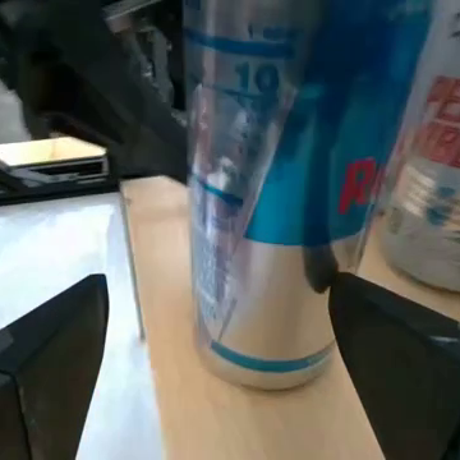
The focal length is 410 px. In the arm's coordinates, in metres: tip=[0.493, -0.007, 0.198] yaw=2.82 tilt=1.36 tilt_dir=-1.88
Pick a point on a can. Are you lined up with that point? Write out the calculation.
Can: at (265, 206)
Where the gripper would land, going straight down: (220, 410)
Error right in the picture ≈ 0.010 m
Error up in the picture ≈ 0.000 m
Picture right, in the arm's axes = (cos(yaw), sin(yaw)) = (cos(2.82), sin(2.82)) = (-0.949, 0.316)
Picture up, in the arm's axes = (-sin(yaw), cos(yaw)) = (-0.316, -0.949)
Move = error right × picture right + error up × picture up = 0.010 × (-0.949, 0.316) + 0.000 × (-0.316, -0.949) = (-0.009, 0.003) m
New position = tip + move = (0.493, -0.007) + (-0.009, 0.003) = (0.484, -0.004) m
Length of the move = √((-0.009)² + 0.003²) = 0.009 m
Lined up (within 0.02 m)? 0.009 < 0.02, so yes
